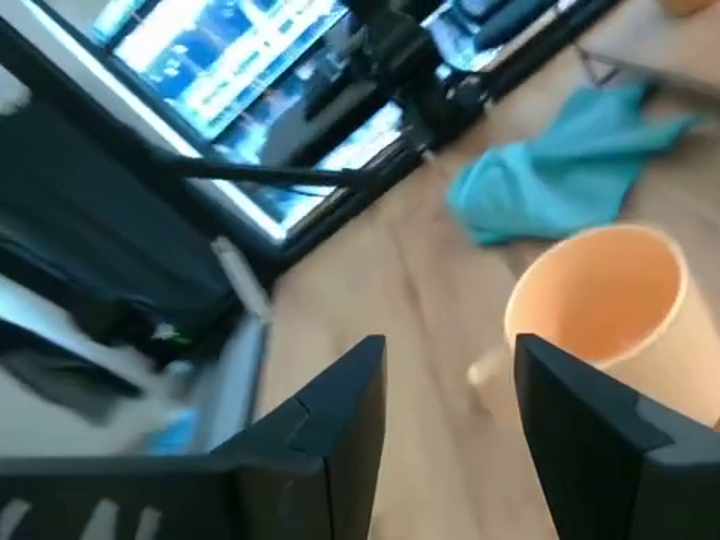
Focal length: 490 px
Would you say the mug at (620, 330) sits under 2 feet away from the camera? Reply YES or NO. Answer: YES
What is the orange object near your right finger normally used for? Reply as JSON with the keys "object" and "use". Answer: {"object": "mug", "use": "holding drinks such as coffee or tea"}
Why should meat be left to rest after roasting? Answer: Resting lets the juices settle back through the meat, so less is lost when it is carved.
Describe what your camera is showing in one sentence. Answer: Your two dark gripper fingers are over a wooden surface with an orange mug and a crumpled teal cloth, with dark equipment and bright windows in the background.
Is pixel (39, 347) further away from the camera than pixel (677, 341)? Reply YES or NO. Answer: YES
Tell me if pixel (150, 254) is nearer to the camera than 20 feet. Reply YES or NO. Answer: YES
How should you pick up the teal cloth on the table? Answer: Pinch a raised fold of the fabric between your fingers and lift it gently.
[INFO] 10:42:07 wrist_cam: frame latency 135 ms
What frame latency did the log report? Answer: 135 ms
